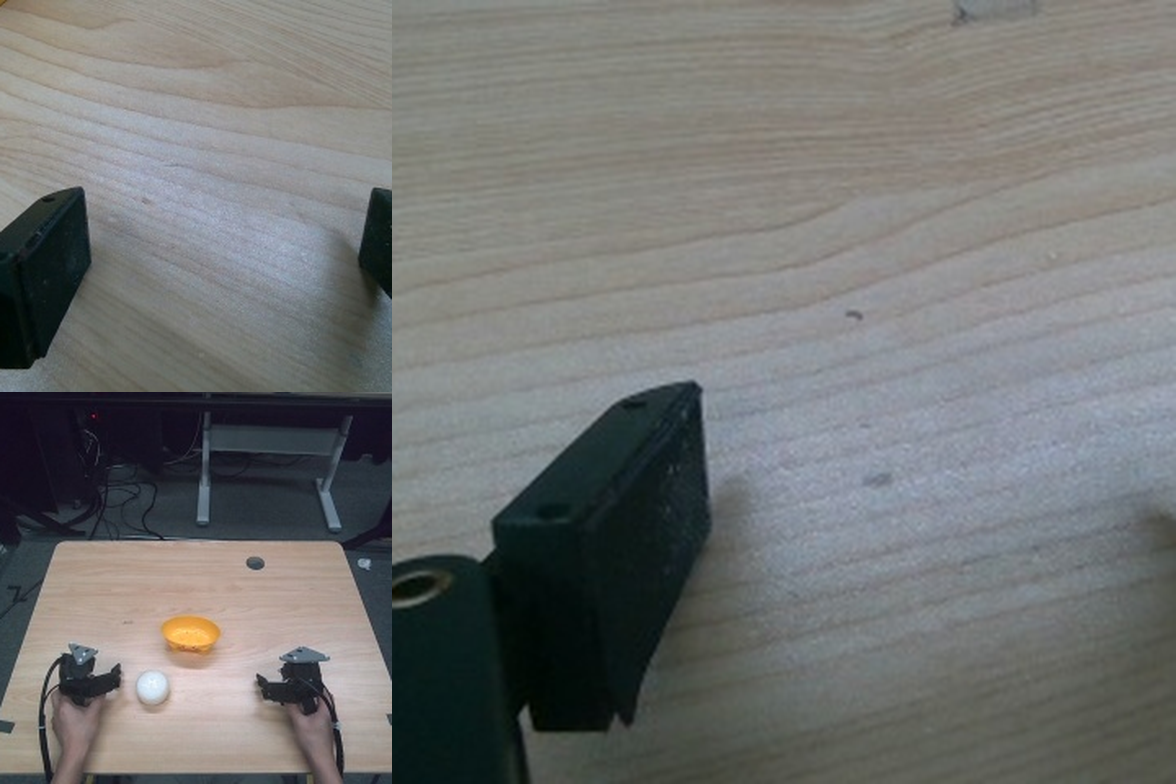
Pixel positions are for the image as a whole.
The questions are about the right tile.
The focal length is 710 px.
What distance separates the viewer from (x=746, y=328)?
0.12 meters

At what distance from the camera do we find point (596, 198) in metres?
0.14

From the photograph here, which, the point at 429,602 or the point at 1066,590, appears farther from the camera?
the point at 1066,590

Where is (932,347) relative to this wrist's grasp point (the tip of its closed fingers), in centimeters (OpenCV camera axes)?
(0.0, -1.5, 0.6)

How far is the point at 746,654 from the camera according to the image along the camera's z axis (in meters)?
0.10

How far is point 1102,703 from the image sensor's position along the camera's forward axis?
0.288ft

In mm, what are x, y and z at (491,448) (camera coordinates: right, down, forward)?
(-45, 9, 118)

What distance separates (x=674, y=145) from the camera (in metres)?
0.15

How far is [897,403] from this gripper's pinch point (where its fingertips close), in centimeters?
0.9

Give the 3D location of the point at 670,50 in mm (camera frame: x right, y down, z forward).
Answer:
(-24, -76, 162)

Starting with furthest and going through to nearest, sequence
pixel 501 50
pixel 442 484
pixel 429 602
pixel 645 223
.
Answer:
1. pixel 501 50
2. pixel 645 223
3. pixel 442 484
4. pixel 429 602

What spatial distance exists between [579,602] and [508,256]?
3.54 inches

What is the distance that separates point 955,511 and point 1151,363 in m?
0.04

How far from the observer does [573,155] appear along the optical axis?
0.15m

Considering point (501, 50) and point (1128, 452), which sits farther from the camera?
point (501, 50)

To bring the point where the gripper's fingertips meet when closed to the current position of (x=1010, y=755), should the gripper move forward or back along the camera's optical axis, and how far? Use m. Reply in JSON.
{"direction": "back", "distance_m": 0.024}

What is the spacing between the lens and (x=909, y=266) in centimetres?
12.6

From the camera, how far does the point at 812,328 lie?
122mm

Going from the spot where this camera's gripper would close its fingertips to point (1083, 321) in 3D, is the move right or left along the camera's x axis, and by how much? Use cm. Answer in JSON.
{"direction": "right", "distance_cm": 2.6}

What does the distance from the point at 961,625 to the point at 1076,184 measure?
0.286 feet

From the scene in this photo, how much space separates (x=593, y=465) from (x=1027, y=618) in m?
0.06

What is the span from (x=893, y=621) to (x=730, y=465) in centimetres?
3.4

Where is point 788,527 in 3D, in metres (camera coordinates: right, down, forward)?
(0.001, 0.020, 0.105)

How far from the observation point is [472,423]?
120 millimetres

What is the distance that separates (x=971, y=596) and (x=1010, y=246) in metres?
0.06

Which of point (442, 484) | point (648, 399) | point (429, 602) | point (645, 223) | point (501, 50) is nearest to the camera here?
point (429, 602)
